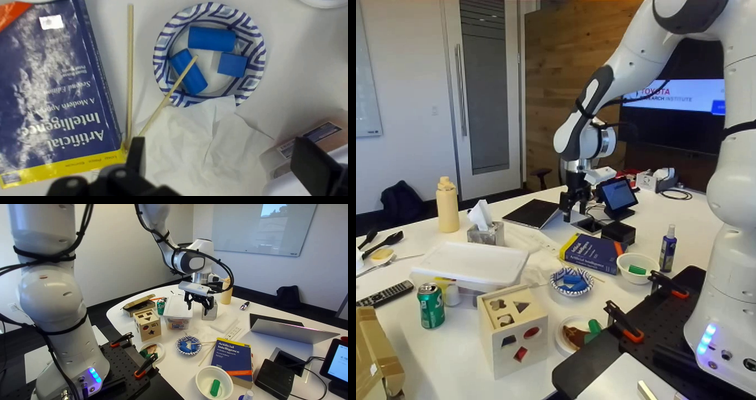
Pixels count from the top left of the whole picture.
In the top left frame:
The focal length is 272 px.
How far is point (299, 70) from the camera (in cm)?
41.1
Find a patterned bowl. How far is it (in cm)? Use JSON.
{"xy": [161, 52], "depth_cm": 36.0}
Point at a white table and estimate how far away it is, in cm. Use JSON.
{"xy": [283, 63], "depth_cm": 40.7}
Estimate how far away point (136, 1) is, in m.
0.373
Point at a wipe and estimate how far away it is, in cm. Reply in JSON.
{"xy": [201, 148], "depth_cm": 44.8}
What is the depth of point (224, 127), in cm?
43.8
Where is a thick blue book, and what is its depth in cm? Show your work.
Location: (39, 93)
Endpoints: (4, 5), (50, 178)
Size in the image = √((50 − 4)² + (178 − 5)²) = 179 px
True size ≈ 23.6 cm
Depth = focal length × true size / size in the image = 272 × 23.6 / 179 = 35.9 cm
